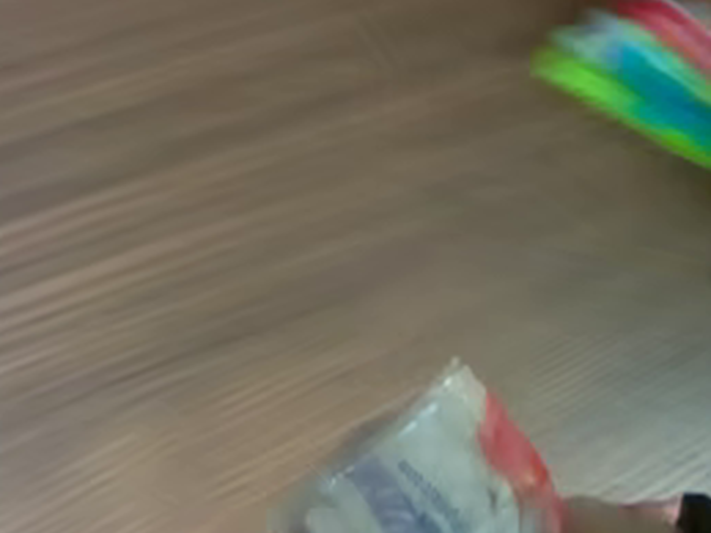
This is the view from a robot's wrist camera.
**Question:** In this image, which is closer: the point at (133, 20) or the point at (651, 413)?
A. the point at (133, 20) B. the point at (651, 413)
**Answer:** A

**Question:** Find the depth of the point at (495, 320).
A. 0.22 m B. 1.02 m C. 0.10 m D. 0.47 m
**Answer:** A

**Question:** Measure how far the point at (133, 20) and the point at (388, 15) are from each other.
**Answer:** 0.06 m

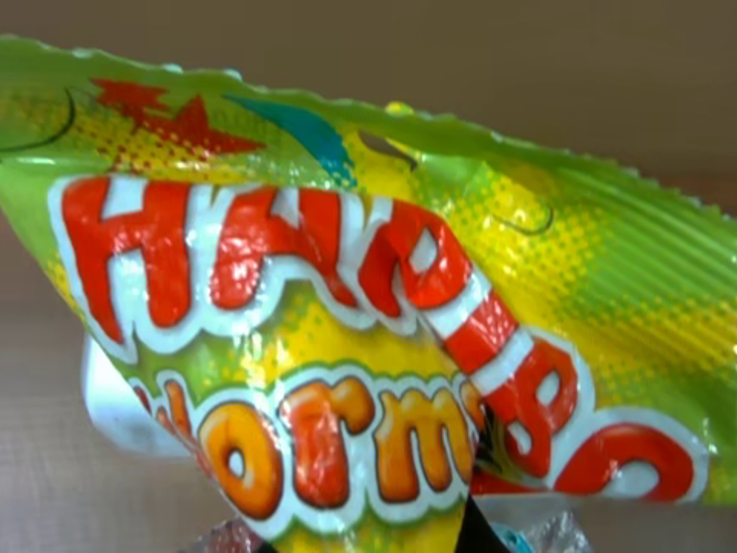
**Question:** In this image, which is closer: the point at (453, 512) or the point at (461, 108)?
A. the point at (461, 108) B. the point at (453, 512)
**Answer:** B

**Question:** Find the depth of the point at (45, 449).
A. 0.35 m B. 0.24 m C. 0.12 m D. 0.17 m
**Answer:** B

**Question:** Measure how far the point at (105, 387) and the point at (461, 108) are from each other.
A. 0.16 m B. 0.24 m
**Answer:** B

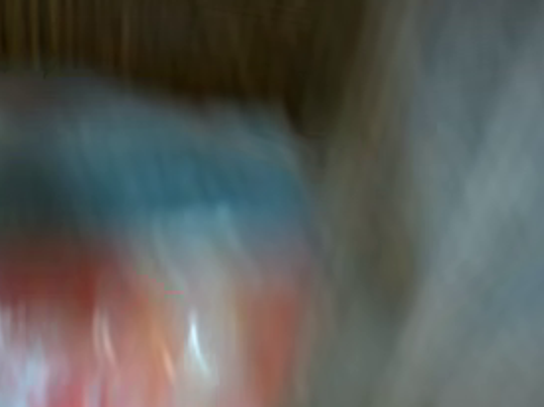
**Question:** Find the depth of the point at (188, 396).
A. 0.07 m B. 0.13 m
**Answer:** A

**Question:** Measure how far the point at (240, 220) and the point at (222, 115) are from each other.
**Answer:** 0.02 m

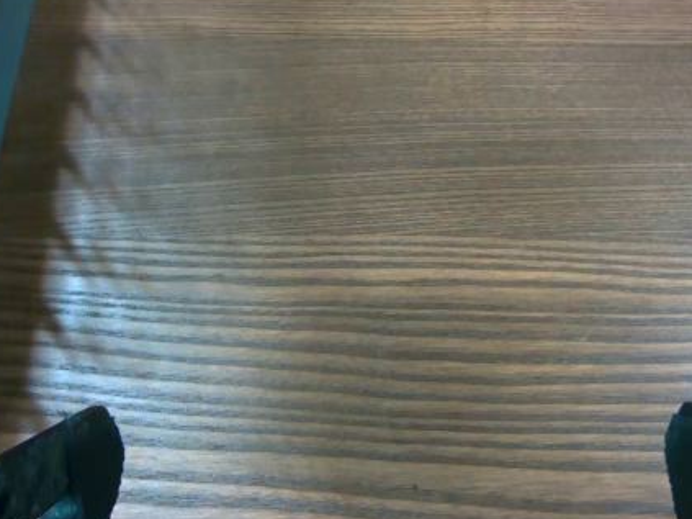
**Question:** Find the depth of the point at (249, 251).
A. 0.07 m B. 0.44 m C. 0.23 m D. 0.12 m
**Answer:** C

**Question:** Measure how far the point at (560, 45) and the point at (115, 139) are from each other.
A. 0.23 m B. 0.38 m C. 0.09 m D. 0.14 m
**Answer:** A

